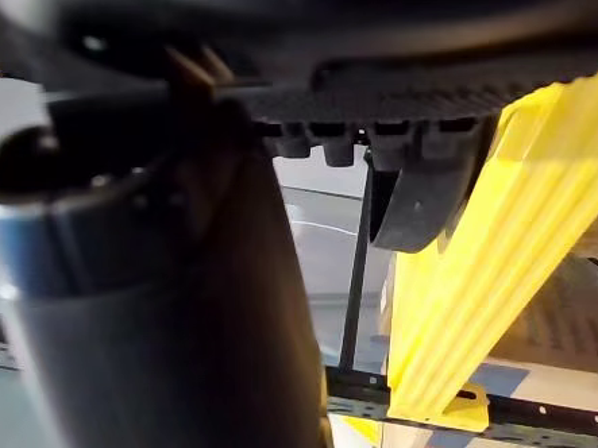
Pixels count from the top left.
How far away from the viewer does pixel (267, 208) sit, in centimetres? 7.1 centimetres
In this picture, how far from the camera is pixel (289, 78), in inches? 2.5 inches
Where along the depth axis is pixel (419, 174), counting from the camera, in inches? 5.8 inches
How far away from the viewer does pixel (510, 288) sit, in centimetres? 18.1 centimetres
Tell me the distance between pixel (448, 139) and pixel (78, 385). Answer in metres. 0.101 metres
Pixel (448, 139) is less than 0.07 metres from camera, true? No
